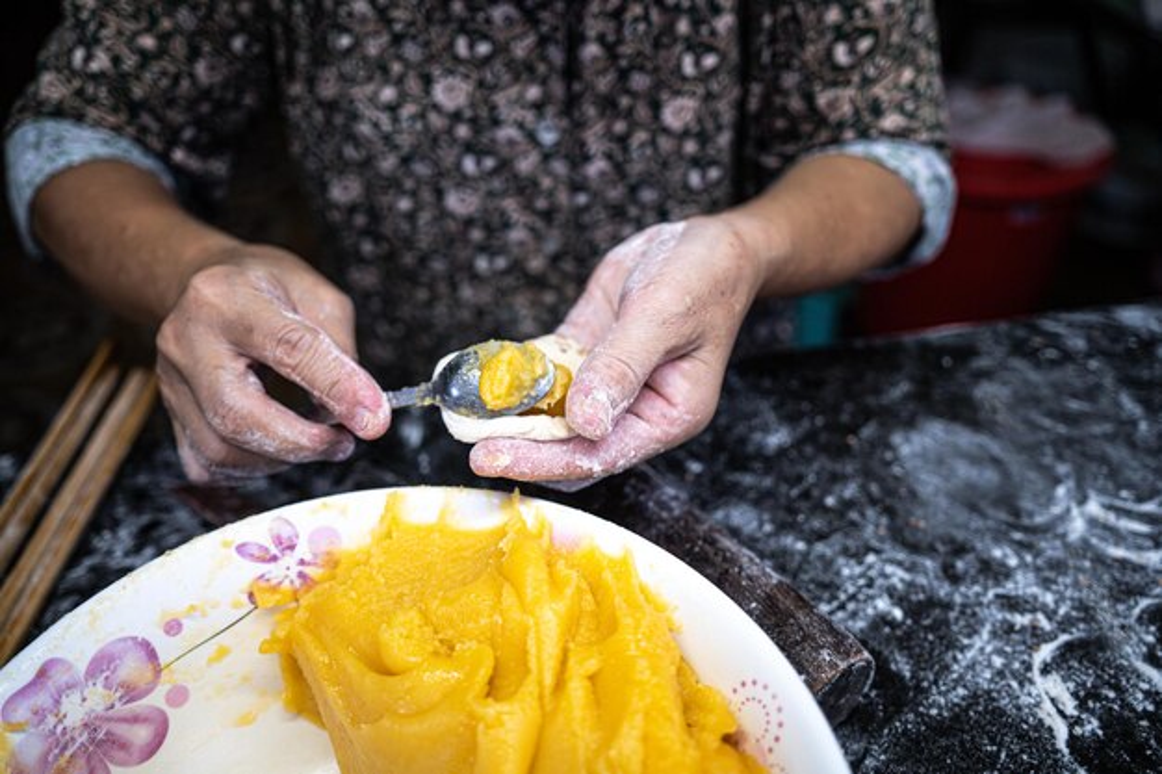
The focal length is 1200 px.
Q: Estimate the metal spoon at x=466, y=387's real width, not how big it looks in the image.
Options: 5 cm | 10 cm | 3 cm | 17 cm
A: 3 cm
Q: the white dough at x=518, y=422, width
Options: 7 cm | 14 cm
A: 7 cm
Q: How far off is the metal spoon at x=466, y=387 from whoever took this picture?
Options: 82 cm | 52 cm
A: 52 cm
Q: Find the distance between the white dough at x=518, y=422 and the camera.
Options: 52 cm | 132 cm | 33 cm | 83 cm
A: 52 cm
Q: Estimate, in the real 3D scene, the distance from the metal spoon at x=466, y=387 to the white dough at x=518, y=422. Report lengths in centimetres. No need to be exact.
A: 3 cm
